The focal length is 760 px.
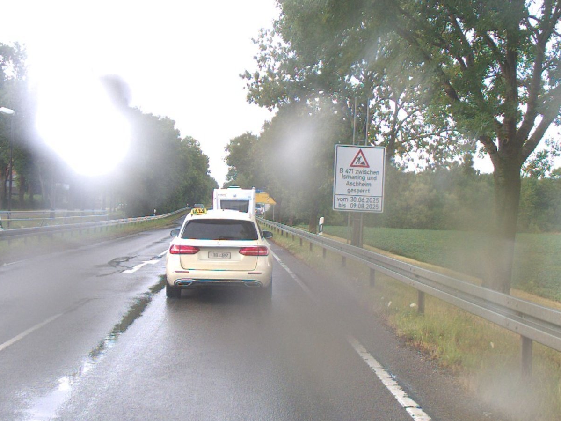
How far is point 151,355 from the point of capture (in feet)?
26.0

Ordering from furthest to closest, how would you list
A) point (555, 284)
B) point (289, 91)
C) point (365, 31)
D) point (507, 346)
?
point (289, 91), point (555, 284), point (365, 31), point (507, 346)

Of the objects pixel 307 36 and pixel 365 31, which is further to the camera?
pixel 307 36

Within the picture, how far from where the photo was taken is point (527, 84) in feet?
62.7

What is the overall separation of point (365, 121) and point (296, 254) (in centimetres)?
1245

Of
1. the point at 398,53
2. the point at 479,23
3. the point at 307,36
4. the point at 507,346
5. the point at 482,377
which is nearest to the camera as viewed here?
the point at 482,377

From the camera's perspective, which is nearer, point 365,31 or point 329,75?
point 365,31

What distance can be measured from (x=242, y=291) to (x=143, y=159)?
211ft

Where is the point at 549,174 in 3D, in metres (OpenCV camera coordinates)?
(7.66, -0.99, 21.88)

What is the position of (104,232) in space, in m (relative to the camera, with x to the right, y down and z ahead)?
(-9.90, 1.17, 42.18)

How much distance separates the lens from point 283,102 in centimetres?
4129

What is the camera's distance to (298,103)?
34493 millimetres

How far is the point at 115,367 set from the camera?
24.0 feet

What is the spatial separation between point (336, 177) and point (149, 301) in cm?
1883

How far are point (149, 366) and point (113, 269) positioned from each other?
38.1 ft

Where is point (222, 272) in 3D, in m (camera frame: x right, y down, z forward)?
(-0.92, 0.94, 12.04)

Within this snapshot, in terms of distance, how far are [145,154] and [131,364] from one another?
71.4 meters

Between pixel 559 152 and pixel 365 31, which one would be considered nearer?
pixel 365 31

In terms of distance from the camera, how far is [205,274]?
39.5ft

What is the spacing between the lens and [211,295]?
12095 millimetres

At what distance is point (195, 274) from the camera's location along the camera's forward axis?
1203 centimetres

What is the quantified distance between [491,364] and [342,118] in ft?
102

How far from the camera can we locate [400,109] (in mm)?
33865
